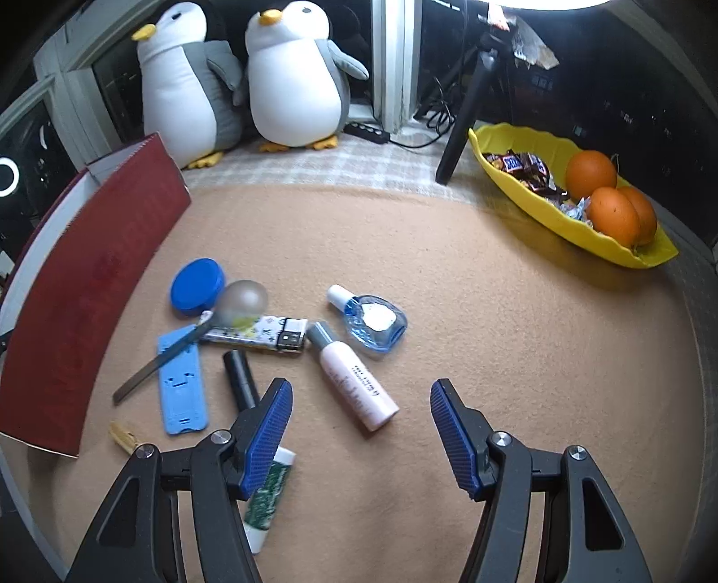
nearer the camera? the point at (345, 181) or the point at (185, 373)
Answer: The point at (185, 373)
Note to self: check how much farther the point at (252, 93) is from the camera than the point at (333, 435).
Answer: 3.5 inches
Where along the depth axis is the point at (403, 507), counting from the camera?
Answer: 5.0 inches
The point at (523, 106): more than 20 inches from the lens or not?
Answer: No
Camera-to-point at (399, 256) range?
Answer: 8.3 inches
